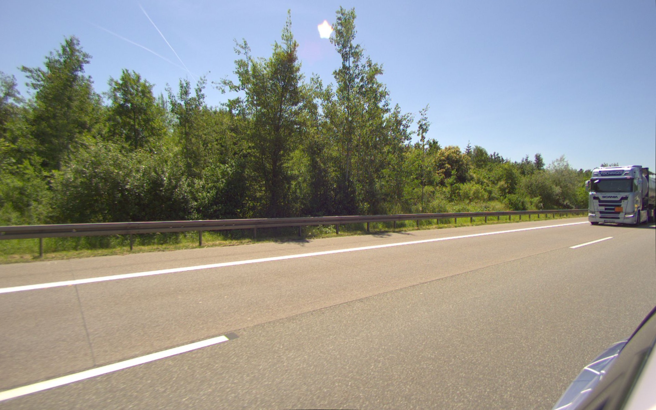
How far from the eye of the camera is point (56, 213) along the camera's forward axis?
11.9 meters

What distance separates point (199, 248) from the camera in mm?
10085

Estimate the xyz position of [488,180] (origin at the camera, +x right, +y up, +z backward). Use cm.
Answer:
(2252, 264, -4633)

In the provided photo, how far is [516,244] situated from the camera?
11.6m

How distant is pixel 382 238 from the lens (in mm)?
12896

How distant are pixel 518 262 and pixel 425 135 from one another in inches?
745

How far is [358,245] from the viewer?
1102 centimetres

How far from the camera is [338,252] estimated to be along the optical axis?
9.59 metres

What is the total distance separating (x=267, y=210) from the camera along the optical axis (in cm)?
1603

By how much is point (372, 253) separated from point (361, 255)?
52cm

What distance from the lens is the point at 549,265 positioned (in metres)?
7.98

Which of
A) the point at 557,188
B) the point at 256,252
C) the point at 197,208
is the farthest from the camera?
the point at 557,188

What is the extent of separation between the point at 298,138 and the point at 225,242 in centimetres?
760

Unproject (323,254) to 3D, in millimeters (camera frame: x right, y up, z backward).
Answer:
(-2, -1383, -9230)

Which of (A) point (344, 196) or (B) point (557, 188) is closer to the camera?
(A) point (344, 196)

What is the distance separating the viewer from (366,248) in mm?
10286

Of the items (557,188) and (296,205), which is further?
(557,188)

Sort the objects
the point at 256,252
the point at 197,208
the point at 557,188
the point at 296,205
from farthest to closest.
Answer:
the point at 557,188
the point at 296,205
the point at 197,208
the point at 256,252

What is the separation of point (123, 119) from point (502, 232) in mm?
23720

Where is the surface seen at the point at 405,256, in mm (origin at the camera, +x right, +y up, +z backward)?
(2173, -1421, -9058)

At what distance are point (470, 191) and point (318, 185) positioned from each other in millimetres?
27354

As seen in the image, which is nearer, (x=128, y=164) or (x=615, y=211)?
(x=128, y=164)

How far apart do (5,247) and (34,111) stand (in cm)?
1549
